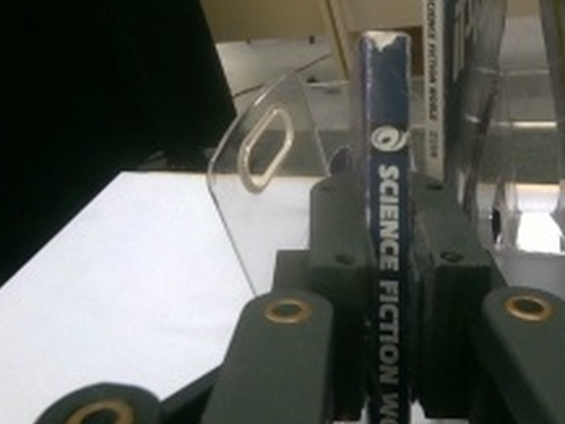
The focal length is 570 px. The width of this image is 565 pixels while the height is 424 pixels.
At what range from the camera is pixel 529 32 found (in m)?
2.064

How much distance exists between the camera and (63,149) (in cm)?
159.0

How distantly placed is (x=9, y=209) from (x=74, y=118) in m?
0.303

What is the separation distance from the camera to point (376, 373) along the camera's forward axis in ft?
0.281

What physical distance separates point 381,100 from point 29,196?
158.6 centimetres

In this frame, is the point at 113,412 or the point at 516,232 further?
the point at 516,232

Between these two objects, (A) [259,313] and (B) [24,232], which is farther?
(B) [24,232]

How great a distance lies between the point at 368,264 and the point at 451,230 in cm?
1.6

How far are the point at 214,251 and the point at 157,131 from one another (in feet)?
4.207

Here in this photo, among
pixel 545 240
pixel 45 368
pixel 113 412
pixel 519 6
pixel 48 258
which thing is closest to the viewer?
pixel 113 412

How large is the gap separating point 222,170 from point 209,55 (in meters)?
1.231

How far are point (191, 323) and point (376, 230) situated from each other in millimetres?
391

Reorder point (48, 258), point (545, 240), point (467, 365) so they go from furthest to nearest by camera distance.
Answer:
point (48, 258), point (545, 240), point (467, 365)

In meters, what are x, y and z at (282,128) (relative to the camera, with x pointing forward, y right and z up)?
(0.450, 0.001, 0.067)

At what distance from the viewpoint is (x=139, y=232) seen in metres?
0.584

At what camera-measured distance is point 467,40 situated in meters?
0.211

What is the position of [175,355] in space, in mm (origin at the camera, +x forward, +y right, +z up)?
(436, -79, -107)

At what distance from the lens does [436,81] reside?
19.0 cm

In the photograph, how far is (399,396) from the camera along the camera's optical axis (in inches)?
3.37

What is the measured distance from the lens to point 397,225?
0.085 m

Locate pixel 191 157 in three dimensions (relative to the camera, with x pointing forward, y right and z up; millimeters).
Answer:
(1786, -280, 172)

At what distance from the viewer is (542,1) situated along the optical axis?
0.993ft

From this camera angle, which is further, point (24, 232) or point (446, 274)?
point (24, 232)
